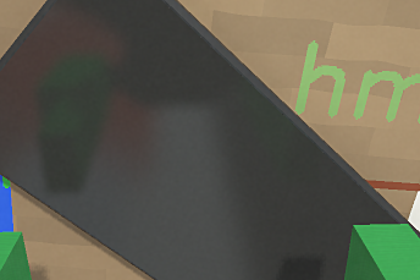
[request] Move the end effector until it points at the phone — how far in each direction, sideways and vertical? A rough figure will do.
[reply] The lateral and vertical move bringing the gripper in line with the phone is 4mm to the left and 15mm up.
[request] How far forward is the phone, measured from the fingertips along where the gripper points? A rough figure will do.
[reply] The phone lies ahead of the gripper tips, along the gripper axis, by 26mm.
